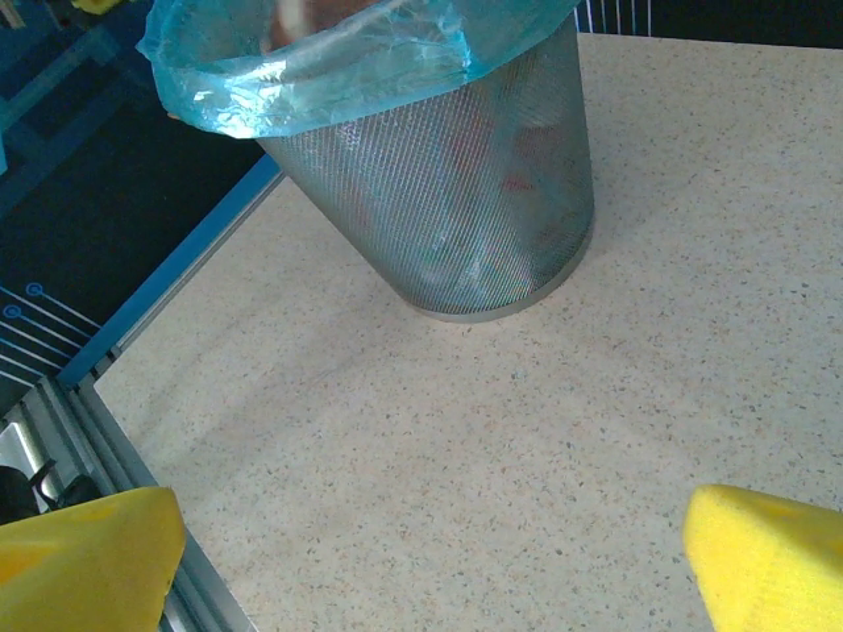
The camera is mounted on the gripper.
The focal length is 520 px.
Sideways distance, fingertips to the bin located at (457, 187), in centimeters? 1.9 right
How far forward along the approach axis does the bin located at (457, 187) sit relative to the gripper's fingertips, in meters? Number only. 0.261
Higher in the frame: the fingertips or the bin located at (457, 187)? the bin located at (457, 187)
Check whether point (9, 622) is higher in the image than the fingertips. no
